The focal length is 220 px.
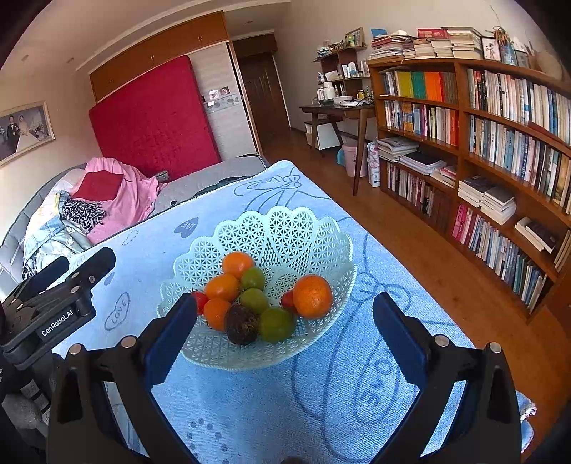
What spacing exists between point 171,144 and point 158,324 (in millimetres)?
3191

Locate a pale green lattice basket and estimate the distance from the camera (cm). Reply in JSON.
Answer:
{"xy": [286, 228], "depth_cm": 29.0}

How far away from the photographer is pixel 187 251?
369 mm

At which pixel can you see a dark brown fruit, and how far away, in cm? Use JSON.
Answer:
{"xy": [242, 324], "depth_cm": 18.7}

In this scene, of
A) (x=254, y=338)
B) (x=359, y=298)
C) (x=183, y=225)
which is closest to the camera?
(x=254, y=338)

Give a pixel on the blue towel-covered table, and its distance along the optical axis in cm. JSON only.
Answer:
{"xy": [321, 375], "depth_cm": 16.2}

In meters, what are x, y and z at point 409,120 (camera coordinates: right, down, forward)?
(0.876, -0.785, 1.188)

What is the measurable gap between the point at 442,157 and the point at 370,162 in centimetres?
66.9

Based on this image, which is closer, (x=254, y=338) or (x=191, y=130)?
(x=254, y=338)

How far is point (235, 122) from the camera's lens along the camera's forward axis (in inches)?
118.28

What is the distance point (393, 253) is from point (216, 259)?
3.826 ft

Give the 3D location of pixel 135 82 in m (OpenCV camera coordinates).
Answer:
(-2.103, -2.158, 2.020)

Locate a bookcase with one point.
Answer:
(500, 150)

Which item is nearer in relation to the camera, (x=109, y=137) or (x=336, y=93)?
(x=336, y=93)

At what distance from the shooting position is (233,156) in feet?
10.480

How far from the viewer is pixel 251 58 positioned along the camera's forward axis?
4.025 meters

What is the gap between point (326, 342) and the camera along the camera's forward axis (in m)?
0.190

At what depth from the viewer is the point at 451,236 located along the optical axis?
110.4cm

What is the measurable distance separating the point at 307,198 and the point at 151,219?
443 millimetres

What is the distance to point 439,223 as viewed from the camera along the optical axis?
121.7 cm

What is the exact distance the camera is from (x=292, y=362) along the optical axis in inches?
7.01
